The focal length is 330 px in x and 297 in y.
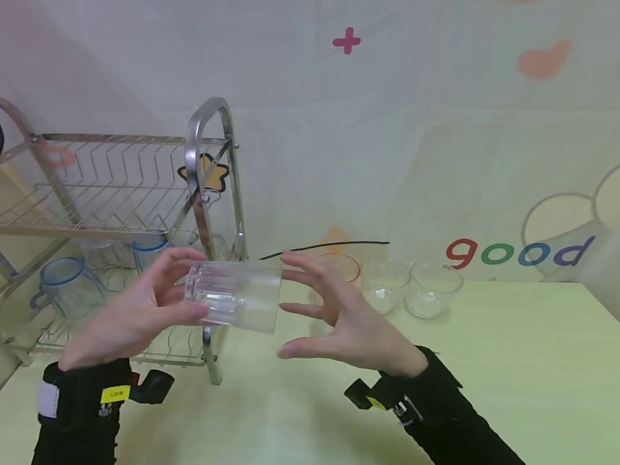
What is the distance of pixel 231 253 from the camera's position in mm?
577

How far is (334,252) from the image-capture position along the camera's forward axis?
2.130ft

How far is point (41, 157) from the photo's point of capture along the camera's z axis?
0.471 m

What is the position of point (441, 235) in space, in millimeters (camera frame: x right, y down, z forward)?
(244, 6, 640)

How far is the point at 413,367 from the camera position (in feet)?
1.054

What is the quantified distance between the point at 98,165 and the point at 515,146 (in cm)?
63.2

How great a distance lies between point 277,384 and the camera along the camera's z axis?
0.484m

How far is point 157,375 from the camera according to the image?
307 millimetres

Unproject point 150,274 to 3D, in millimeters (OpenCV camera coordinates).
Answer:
(-157, 46, 312)

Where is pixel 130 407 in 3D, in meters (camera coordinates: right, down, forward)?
(-0.261, 0.282, 0.457)

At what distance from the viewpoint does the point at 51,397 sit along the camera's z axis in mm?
266

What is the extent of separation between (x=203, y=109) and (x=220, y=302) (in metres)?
0.220

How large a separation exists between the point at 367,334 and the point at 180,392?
33.3cm

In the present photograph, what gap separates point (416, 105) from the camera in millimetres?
487

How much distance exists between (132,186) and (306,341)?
1.167ft

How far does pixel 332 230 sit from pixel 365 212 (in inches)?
2.78

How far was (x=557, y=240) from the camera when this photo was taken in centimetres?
65.3

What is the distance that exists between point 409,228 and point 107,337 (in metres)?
0.516
